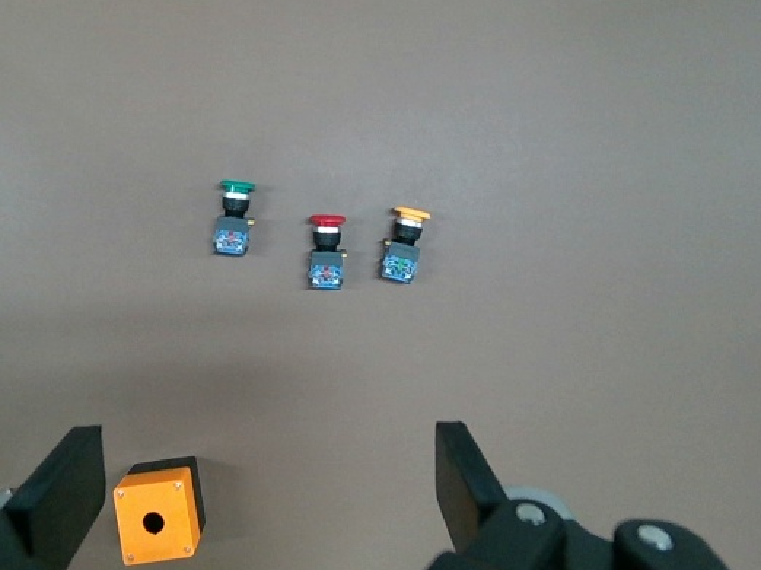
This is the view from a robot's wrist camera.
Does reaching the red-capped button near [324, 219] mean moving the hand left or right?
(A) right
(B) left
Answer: (A)
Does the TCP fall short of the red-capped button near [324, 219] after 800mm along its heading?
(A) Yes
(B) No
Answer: (B)
